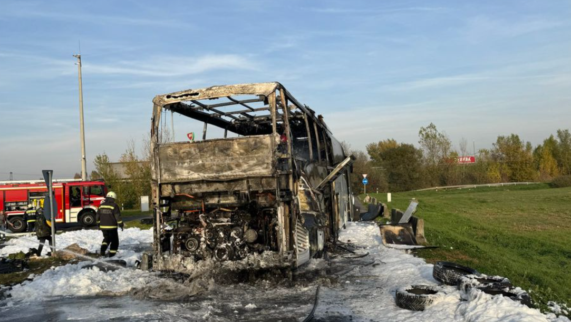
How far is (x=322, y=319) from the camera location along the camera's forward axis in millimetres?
6136

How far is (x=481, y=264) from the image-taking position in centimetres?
964

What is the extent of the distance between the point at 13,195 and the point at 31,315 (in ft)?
72.1

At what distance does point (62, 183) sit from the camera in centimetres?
2599

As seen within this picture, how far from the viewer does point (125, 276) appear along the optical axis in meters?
8.84

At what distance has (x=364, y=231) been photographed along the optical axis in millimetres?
15683

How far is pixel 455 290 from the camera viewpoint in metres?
6.79

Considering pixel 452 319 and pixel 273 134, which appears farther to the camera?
pixel 273 134

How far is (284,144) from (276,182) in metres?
0.66

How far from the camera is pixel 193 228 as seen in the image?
28.9 feet

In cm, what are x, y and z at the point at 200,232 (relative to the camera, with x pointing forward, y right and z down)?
(871, -153, 127)

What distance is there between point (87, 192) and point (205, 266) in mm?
20604

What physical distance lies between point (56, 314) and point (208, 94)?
425 cm

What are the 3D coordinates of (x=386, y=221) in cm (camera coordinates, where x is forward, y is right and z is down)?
(1932, 396, 236)

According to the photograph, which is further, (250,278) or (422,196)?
(422,196)

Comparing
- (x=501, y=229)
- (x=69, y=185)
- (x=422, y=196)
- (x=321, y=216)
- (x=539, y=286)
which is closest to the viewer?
(x=539, y=286)

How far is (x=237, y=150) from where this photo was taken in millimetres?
8342

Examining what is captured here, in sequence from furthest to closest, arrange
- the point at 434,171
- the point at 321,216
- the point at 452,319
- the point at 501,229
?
the point at 434,171
the point at 501,229
the point at 321,216
the point at 452,319

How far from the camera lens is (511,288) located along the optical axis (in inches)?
244

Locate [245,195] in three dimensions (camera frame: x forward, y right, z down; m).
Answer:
(8.37, -0.68, 0.60)

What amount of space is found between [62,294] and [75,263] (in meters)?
3.35

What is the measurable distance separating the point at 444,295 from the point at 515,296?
2.95 ft
